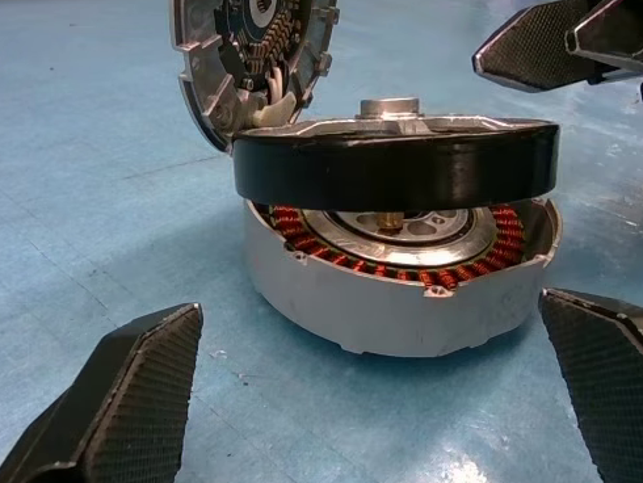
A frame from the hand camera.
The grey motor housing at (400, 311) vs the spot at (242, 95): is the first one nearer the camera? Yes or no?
Yes.
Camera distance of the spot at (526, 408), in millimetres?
135 millimetres.
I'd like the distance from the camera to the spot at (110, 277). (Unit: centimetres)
16.2 centimetres.
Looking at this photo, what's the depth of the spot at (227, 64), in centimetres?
14.0 centimetres.
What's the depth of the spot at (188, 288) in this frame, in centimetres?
16.1 centimetres.
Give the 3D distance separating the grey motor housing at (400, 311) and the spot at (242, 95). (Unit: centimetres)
7.7 centimetres.
